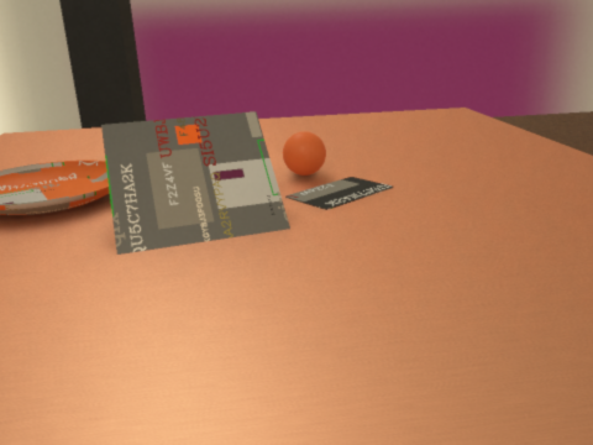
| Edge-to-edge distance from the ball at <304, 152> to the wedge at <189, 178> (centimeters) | 5.8 |
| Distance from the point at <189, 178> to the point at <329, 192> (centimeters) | 13.1 |
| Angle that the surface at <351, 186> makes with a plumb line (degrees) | 90 |
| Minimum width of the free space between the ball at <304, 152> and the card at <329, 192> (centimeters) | 2.5 |
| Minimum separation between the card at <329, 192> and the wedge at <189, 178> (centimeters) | 1.8 |
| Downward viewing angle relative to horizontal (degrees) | 20 |
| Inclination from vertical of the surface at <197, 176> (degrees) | 50 |
